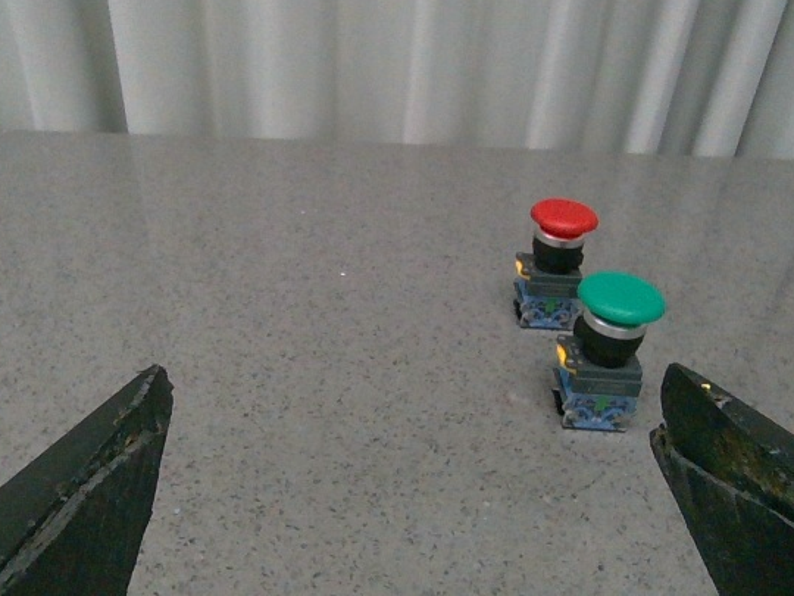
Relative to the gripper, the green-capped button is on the right.
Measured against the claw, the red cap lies right.
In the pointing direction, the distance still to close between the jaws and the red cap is twenty-two centimetres.
